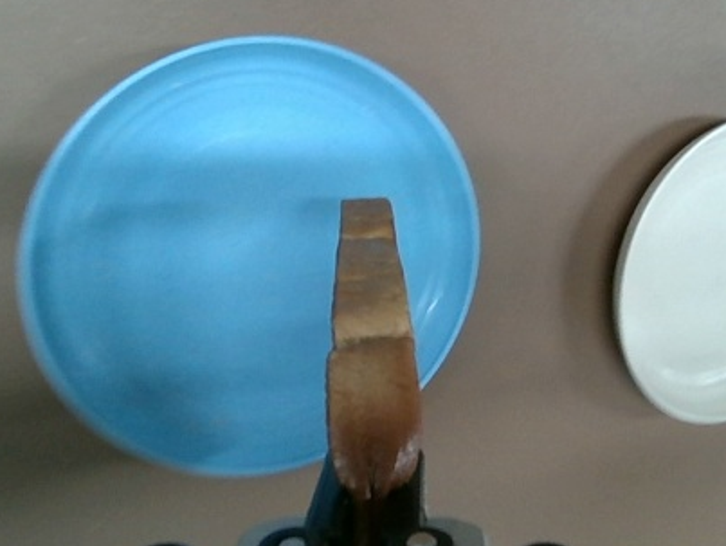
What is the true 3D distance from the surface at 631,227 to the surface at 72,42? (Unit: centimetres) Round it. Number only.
30
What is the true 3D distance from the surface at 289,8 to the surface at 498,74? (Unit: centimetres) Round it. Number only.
11
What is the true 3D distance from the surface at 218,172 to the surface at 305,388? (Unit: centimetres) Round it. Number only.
11
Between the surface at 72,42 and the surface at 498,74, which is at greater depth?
surface at 498,74
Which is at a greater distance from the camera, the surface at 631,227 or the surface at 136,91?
surface at 631,227
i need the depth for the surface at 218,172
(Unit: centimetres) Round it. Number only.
31
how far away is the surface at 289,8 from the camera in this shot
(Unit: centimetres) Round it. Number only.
31
